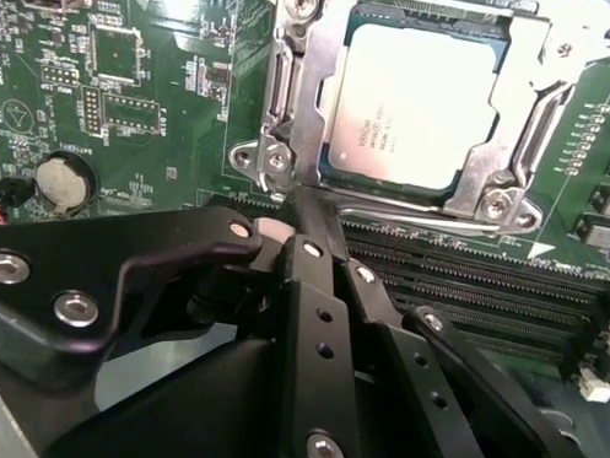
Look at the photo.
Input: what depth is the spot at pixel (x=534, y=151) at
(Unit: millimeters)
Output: 147
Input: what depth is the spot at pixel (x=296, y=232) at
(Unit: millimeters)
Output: 131
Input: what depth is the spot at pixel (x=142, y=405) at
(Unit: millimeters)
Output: 65
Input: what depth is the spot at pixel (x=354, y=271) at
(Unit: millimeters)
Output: 123
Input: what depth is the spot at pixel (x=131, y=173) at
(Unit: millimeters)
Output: 177
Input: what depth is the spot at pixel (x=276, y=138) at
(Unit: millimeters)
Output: 156
